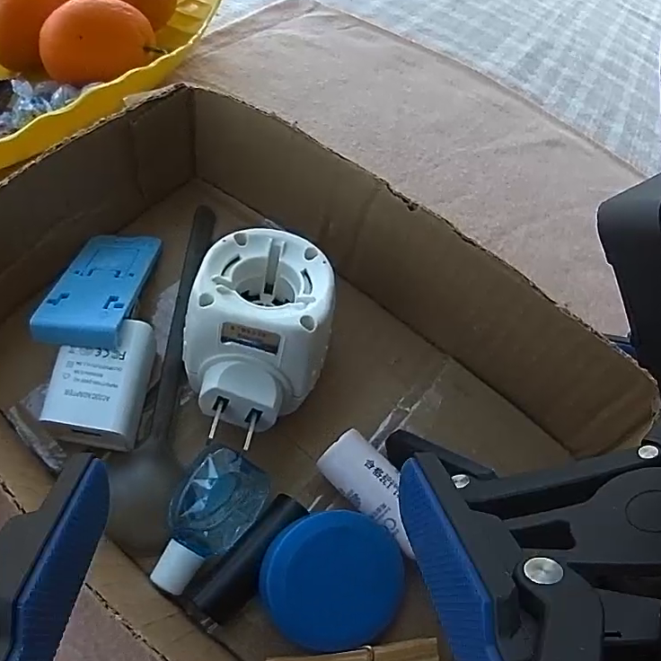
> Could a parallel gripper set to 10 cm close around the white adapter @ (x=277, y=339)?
yes
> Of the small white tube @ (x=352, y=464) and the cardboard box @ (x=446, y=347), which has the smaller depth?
Should be the small white tube.
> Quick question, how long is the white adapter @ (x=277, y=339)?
My estimate is 7.6 cm.
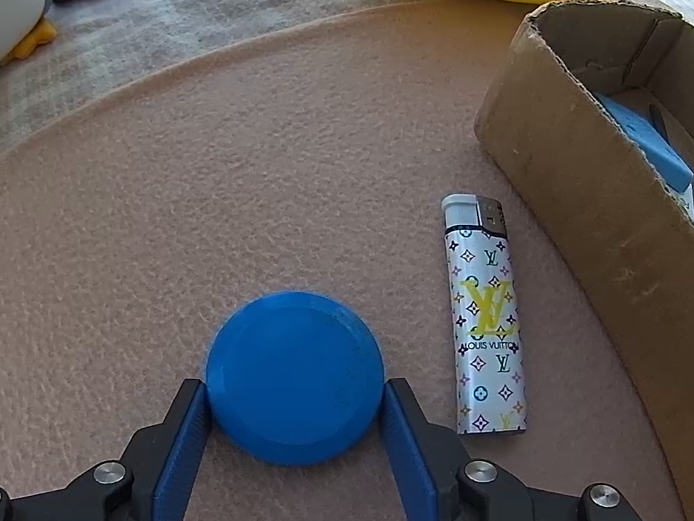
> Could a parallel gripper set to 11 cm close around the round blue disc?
yes
